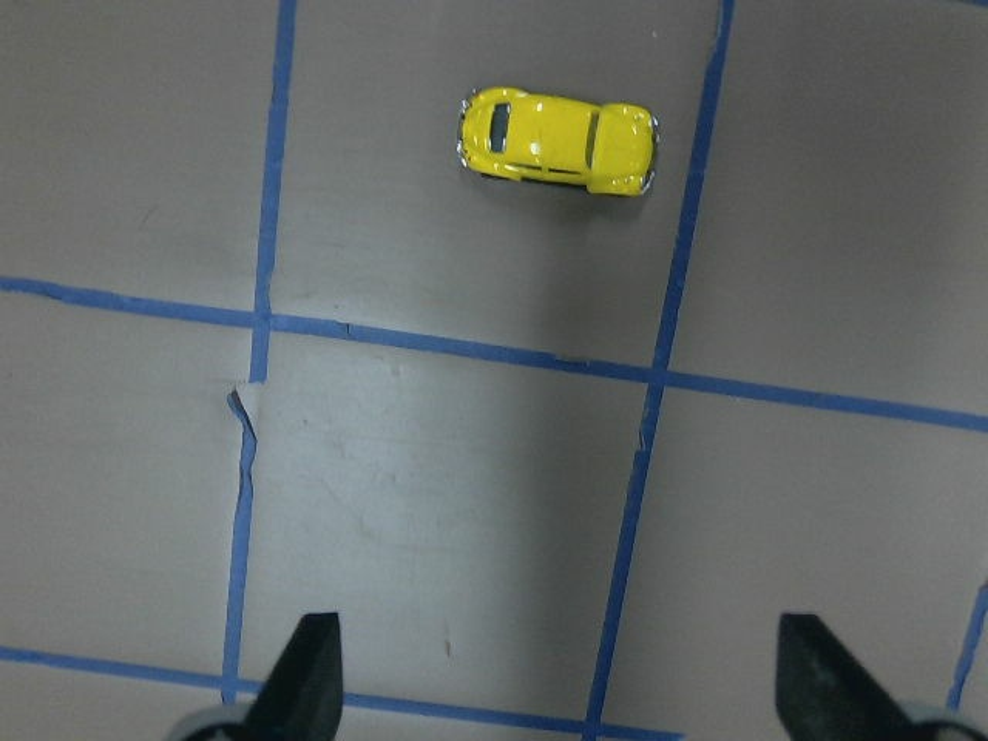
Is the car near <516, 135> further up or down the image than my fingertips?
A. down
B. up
B. up
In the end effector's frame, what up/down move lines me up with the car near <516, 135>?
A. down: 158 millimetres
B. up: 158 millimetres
B. up: 158 millimetres
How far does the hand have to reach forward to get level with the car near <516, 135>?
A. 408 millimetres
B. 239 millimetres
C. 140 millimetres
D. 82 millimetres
B. 239 millimetres
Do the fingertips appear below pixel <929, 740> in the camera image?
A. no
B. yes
A. no
